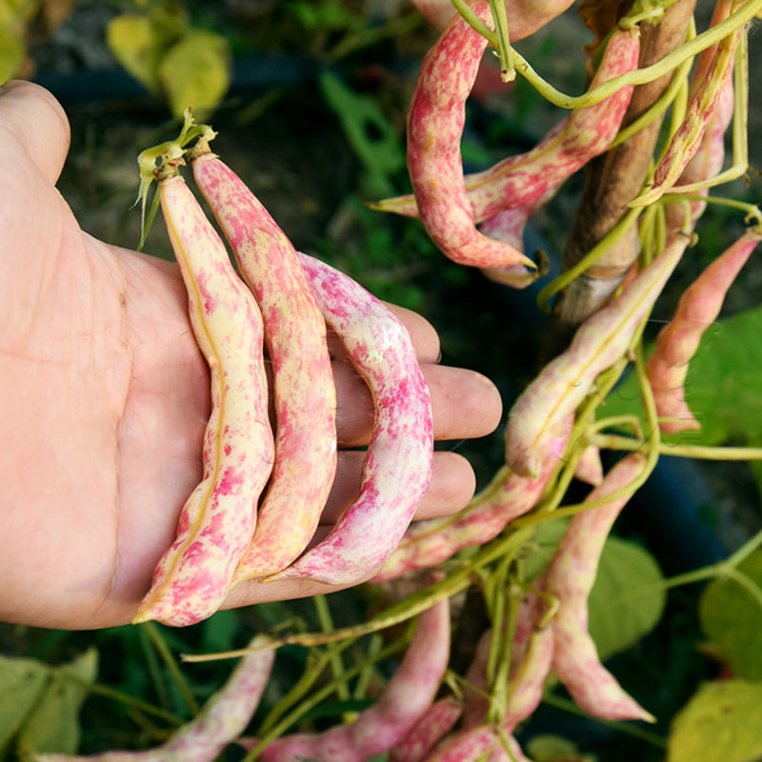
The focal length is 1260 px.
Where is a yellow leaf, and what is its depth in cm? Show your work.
Position in the image: (196, 72)
Edges: (181, 115), (210, 31)
Span in pixels = √((210 − 181)² + (115 − 31)²) = 89 px
Physical span ≈ 4.3 cm
Distance = focal length × physical span / span in pixels = 1260 × 4.3 / 89 = 60.9 cm
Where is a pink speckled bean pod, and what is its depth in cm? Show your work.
Position in the image: (225, 429)
Edges: (183, 181), (206, 615)
Span in pixels = √((206 − 183)² + (615 − 181)²) = 435 px
Physical span ≈ 10.6 cm
Distance = focal length × physical span / span in pixels = 1260 × 10.6 / 435 = 30.7 cm
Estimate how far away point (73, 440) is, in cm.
31.2
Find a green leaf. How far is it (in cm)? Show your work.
Position in the image: (611, 589)
Edges: (543, 522), (652, 628)
Span in pixels = √((652 − 543)² + (628 − 522)²) = 152 px
Physical span ≈ 5.4 cm
Distance = focal length × physical span / span in pixels = 1260 × 5.4 / 152 = 44.8 cm
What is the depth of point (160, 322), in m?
0.328
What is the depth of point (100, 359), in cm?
32.3
